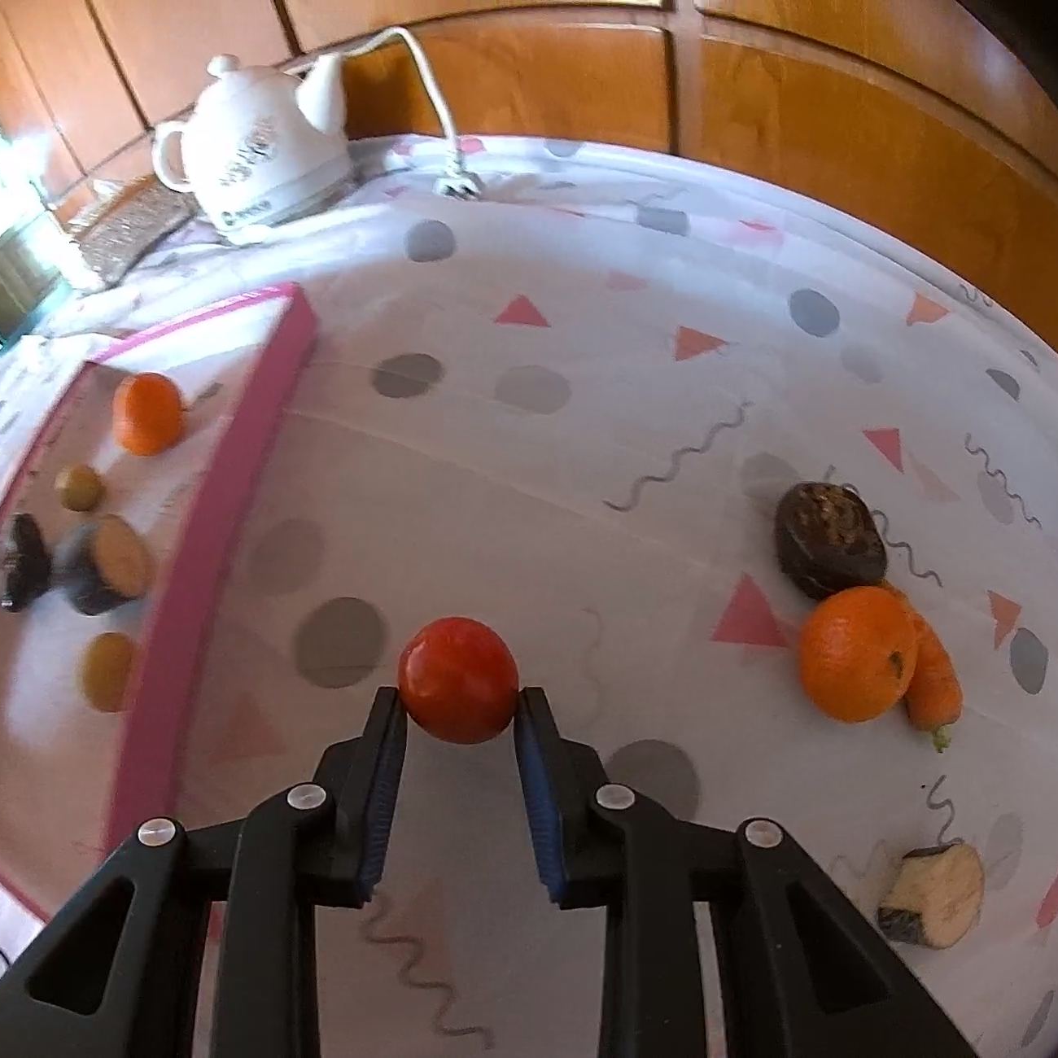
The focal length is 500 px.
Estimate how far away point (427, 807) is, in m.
0.126
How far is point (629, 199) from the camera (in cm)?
26.0
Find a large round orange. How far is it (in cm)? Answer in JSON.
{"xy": [860, 637], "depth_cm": 9.9}
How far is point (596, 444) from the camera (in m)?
0.176
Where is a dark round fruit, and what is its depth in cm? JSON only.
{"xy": [828, 541], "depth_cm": 12.4}
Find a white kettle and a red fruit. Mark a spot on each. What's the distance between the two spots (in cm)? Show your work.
White kettle: pixel (250, 181), depth ≈ 30.0 cm
Red fruit: pixel (458, 677), depth ≈ 10.8 cm
Offset across the image ≈ 38.9 cm
Depth offset = 30.0 − 10.8 = 19.2 cm
Straight-line distance = √(offset across the image² + depth offset²) = √(38.9² + 19.2²) = 43.4 cm
